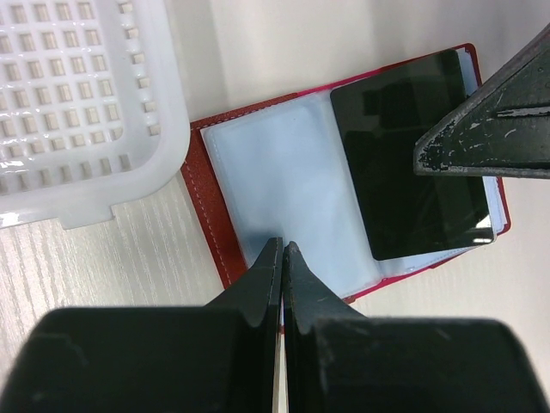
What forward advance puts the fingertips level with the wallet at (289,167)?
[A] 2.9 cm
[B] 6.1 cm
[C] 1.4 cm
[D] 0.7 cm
A
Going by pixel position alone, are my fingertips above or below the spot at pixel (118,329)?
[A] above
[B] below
A
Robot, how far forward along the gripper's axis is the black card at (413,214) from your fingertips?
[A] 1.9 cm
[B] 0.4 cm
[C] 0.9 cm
A
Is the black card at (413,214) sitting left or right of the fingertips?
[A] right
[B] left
A
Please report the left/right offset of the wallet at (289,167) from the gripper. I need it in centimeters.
right: 0.3 cm
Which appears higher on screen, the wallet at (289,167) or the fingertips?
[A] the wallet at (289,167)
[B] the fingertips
A
